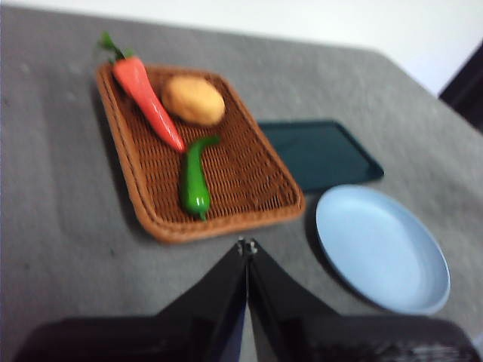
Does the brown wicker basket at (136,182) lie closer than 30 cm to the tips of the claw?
yes
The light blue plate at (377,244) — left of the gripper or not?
no
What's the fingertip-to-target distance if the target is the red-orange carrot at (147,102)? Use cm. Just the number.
35.3
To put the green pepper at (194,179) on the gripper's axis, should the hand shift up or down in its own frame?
down
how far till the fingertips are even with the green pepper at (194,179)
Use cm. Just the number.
25.7
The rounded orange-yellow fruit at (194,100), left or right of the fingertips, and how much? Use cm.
7.2 to the left
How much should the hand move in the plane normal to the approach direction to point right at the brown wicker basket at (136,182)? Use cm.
10.9 to the left / 4.7 down
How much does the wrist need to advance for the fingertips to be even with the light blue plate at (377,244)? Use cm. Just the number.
31.0
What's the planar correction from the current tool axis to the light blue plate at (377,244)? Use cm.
18.5 to the right / 18.3 down
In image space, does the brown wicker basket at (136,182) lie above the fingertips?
yes
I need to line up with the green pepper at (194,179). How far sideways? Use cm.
6.1 to the left
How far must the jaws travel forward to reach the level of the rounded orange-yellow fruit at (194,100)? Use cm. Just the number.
35.8
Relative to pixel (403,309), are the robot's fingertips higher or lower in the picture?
higher
